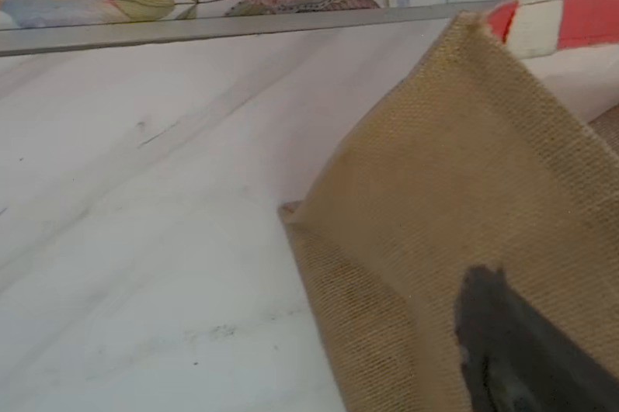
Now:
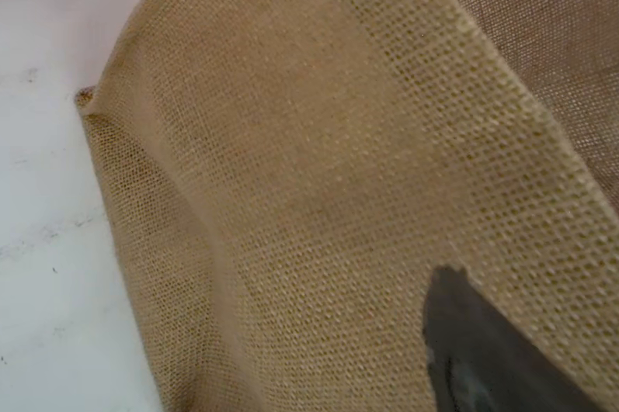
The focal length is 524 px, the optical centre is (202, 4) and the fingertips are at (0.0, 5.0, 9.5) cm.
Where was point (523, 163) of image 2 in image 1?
out of view
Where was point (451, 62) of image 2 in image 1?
[582, 156]
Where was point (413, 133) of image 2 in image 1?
[565, 207]
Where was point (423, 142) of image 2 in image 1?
[573, 212]
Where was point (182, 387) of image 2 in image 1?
out of view
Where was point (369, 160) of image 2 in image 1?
[537, 229]
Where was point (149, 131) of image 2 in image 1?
[352, 230]
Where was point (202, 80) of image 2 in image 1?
[403, 183]
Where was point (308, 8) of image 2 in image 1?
[482, 128]
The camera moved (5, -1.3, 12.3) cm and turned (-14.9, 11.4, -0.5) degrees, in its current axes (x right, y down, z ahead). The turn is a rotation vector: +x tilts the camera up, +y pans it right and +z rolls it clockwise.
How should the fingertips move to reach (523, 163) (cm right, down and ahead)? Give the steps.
Same point in image 1: out of view, so can't triangulate
Depth by eye ≈ 11.3 cm
Right of the camera ≈ 7.0 cm
Down from the camera ≈ 3.2 cm
From the fingertips = (right, down, depth) − fingertips = (7.0, 3.2, 11.3) − (0.0, 5.0, 9.5) = (7.0, -1.8, 1.8) cm
Between the fingers? no
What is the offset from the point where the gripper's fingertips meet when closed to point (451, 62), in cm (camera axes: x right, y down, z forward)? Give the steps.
Same point in image 1: (582, 156)
Lens distortion: small, but non-square pixels can throw off triangulation
Depth by eye ≈ 11.8 cm
Right of the camera = (x − centre x) × depth / focal length = (451 − 202) × 11.8 / 524 = 5.6 cm
Down from the camera = (y − centre y) × depth / focal length = (62 − 4) × 11.8 / 524 = 1.3 cm
From the fingertips = (right, down, depth) − fingertips = (5.6, 1.3, 11.8) − (0.0, 5.0, 9.5) = (5.6, -3.7, 2.3) cm
Between the fingers? no
